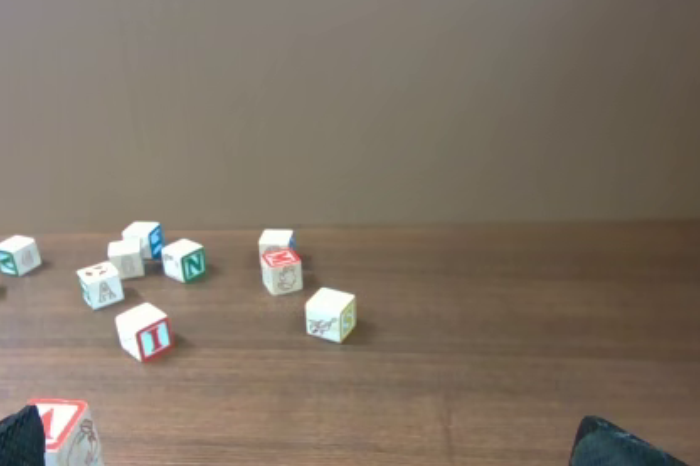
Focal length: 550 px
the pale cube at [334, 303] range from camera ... 43 centimetres
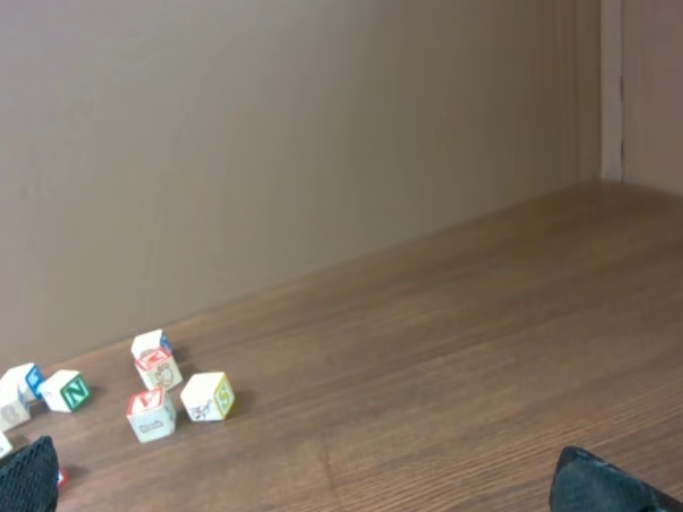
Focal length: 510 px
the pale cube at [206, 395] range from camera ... 42 centimetres
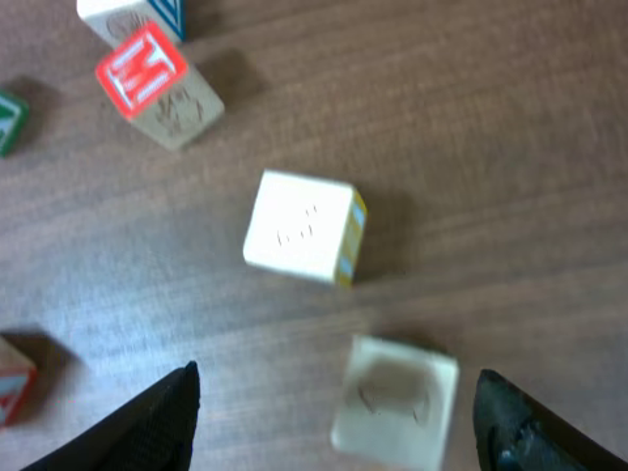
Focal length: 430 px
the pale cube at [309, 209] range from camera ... 13 centimetres
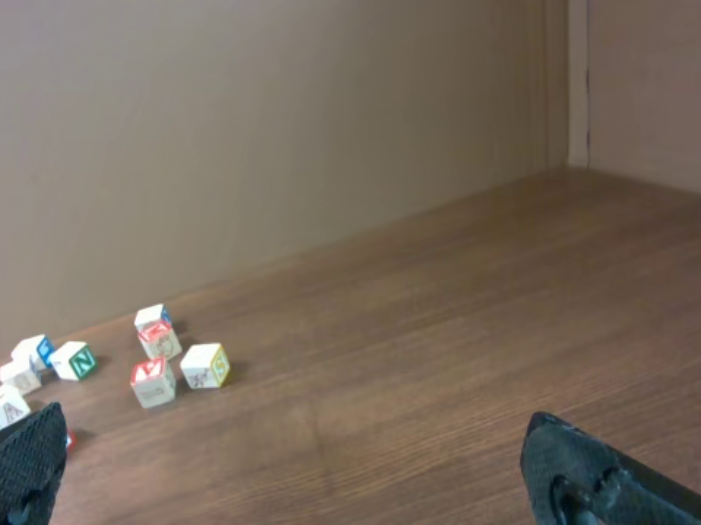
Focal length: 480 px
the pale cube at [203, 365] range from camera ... 42 centimetres
